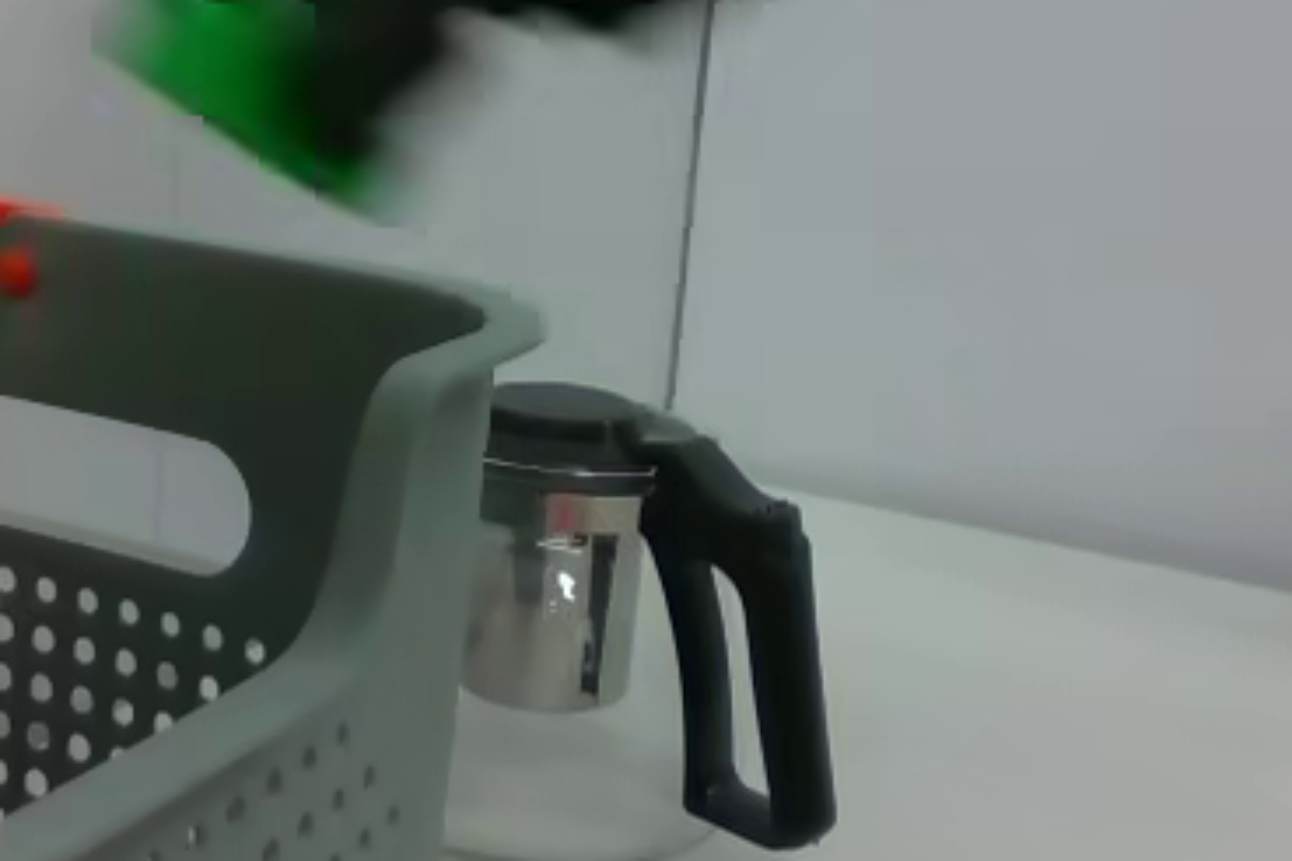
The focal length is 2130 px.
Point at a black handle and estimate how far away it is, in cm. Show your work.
Location: (712, 519)
Opposite edges: (712, 441), (773, 850)
Size in the image = √((773 - 712)² + (850 - 441)²) = 414 px
Real size ≈ 10.9 cm
Distance from the camera = focal length × real size / size in the image = 2130 × 10.9 / 414 = 56.1 cm
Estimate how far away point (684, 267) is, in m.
1.01
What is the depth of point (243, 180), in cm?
68.9
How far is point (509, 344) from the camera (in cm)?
32.0
